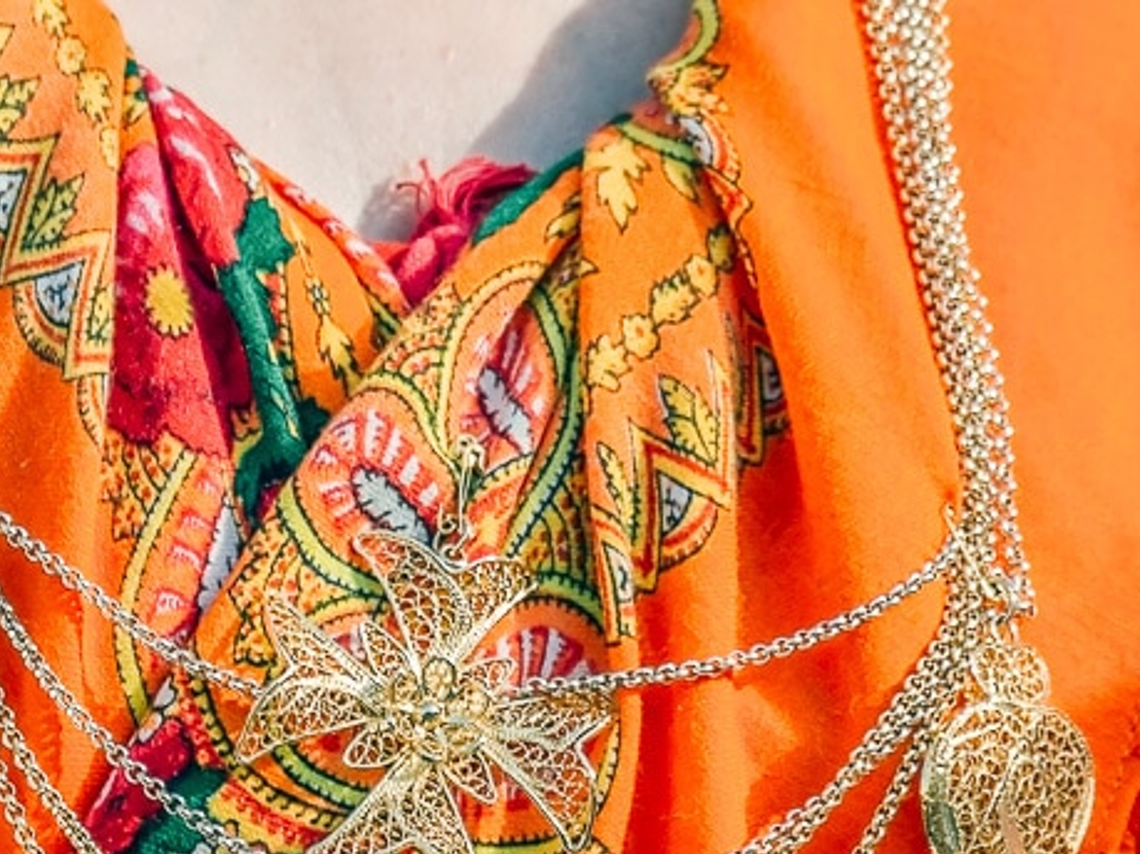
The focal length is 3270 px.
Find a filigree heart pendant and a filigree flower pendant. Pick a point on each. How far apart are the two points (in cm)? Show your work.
Filigree heart pendant: at (1007, 800), depth: about 57.2 cm
Filigree flower pendant: at (428, 713), depth: about 57.2 cm
Gap in the image plane: about 10.2 cm
Depth gap = 57.2 - 57.2 = 0.0 cm
Straight-line distance = sqrt(gap in the image plane^2 + depth gap^2) = sqrt(10.2^2 + 0.0^2) = 10.2 cm
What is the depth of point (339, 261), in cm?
59.2
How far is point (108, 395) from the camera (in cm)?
58.2
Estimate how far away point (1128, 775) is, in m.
0.581
